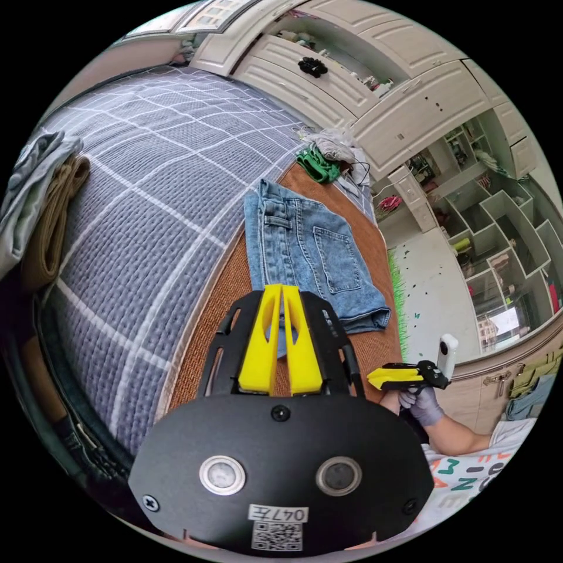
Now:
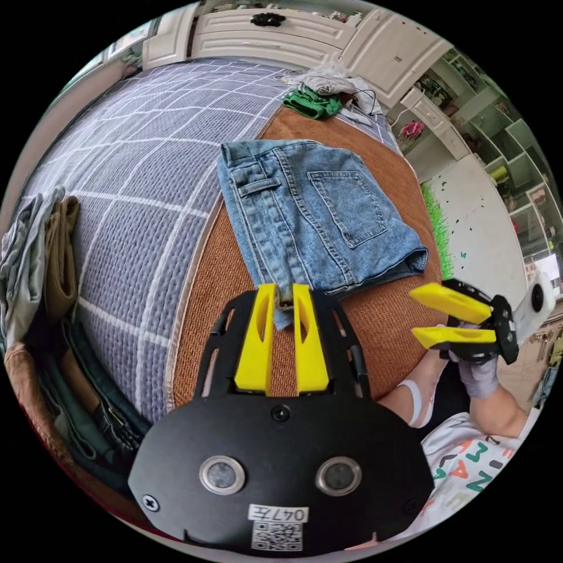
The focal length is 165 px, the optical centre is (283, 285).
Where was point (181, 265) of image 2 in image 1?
[193, 287]
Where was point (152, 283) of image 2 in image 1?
[157, 296]
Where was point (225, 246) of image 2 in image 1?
[237, 280]
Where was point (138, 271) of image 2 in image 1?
[143, 278]
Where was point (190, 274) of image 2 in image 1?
[202, 299]
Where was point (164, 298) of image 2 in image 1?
[169, 316]
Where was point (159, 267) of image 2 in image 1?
[168, 281]
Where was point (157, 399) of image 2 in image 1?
[139, 425]
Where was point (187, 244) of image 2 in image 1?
[202, 268]
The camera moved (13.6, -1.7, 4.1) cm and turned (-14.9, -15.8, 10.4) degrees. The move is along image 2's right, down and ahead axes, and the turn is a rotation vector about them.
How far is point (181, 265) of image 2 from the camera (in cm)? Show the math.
Same point in image 1: (193, 287)
Lens distortion: too large to triangulate
Estimated depth ~ 36.1 cm
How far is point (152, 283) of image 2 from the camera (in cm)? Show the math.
Same point in image 1: (157, 296)
Lens distortion: too large to triangulate
Estimated depth ~ 32.8 cm
